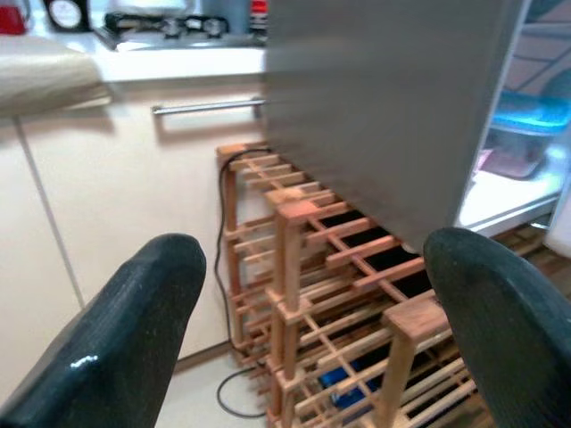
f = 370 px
Q1. The surface at (461, 266) — depth, in inches? Tell me briefly.
A1. Maybe 3.3 in.

Q2. Estimate the camera's range to the surface at (192, 149). (Unit: inches) Answer in a sentence.
A2. The depth is 25.5 in.

Q3. Which object, the surface at (536, 316) or the surface at (81, 86), has more distance to the camera? Answer in a sentence.
A3. The surface at (81, 86) is farther.

Q4. What's the camera depth reading for the surface at (553, 318), in inches? Tell me briefly.
A4. 2.4 in from the camera.

Q5. Which has more distance from the camera: the surface at (391, 322) or the surface at (508, 218)? Tell me briefly.
A5. The surface at (508, 218).

Q6. Estimate, in the real 3D scene, the distance from the surface at (508, 218) to the surface at (553, 318). (Unit: inches) Tell me briefly.
A6. About 17.9 in apart.

Q7. From the surface at (192, 149), how far is the surface at (81, 86), in inches? Tell me briefly.
A7. Estimated: 7.6 in.

Q8. what is distance between the surface at (461, 266) and the surface at (536, 316)
(Unit: inches) Tell me briefly.
A8. approx 0.9 in

